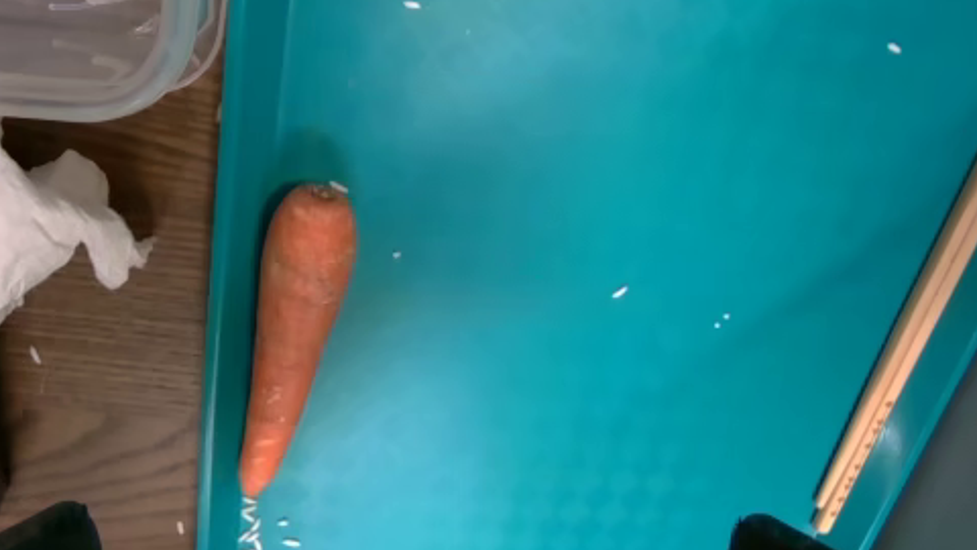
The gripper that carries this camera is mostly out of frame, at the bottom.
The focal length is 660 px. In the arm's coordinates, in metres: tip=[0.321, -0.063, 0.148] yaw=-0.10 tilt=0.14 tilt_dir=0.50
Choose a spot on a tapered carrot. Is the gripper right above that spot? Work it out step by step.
Tapered carrot: at (312, 243)
Where the gripper would land: (362, 241)
Gap right in the picture ~ -0.017 m
Gap up in the picture ~ 0.008 m
Picture right, in the arm's axes = (cos(yaw), sin(yaw)) = (cos(-0.10), sin(-0.10)) = (0.995, -0.100)
Picture up, in the arm's axes = (-sin(yaw), cos(yaw)) = (0.100, 0.995)
Move = gap right * picture right + gap up * picture up = -0.017 * (0.995, -0.100) + 0.008 * (0.100, 0.995) = (-0.016, 0.010) m
Target = tip + move = (0.321, -0.063) + (-0.016, 0.010) = (0.305, -0.053) m
Length of the move = sqrt((-0.016)**2 + 0.010**2) = 0.019 m
Lined up (within 0.02 m)? 0.019 < 0.02, so yes
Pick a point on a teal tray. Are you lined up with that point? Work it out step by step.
Teal tray: at (646, 131)
Where the gripper would land: (362, 241)
Gap right in the picture ~ 0.100 m
Gap up in the picture ~ 0.039 m
Picture right, in the arm's axes = (cos(yaw), sin(yaw)) = (cos(-0.10), sin(-0.10)) = (0.995, -0.100)
Picture up, in the arm's axes = (-sin(yaw), cos(yaw)) = (0.100, 0.995)
Move = gap right * picture right + gap up * picture up = 0.100 * (0.995, -0.100) + 0.039 * (0.100, 0.995) = (0.103, 0.029) m
Target = tip + move = (0.321, -0.063) + (0.103, 0.029) = (0.424, -0.034) m
Length of the move = sqrt(0.103**2 + 0.029**2) = 0.107 m
Lined up (within 0.02 m)? 0.107 >= 0.02, so no
